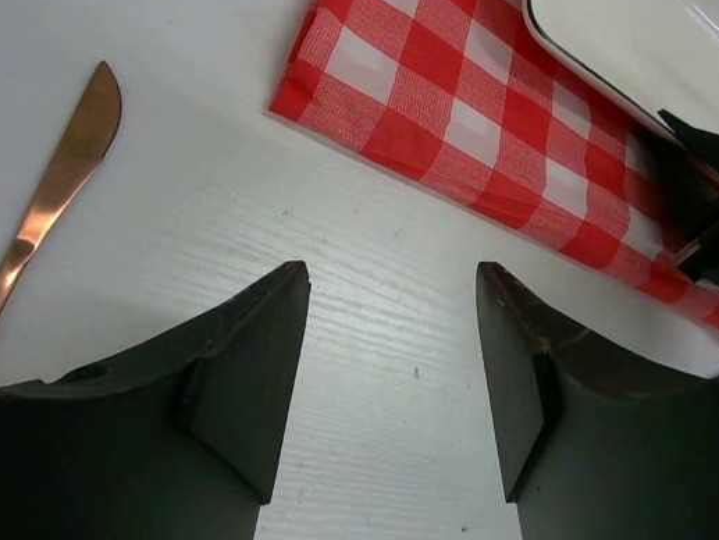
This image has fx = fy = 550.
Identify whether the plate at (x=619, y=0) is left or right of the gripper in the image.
Right.
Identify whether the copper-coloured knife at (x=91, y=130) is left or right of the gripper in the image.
Left.
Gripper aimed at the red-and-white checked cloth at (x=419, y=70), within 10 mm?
No.
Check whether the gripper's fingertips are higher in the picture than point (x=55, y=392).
Yes.
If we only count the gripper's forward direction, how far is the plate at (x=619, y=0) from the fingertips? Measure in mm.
257 mm.
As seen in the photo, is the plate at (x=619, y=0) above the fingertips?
Yes.
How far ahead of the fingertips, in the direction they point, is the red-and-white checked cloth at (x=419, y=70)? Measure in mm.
137 mm.
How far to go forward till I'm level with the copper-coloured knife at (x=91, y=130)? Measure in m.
0.067 m.
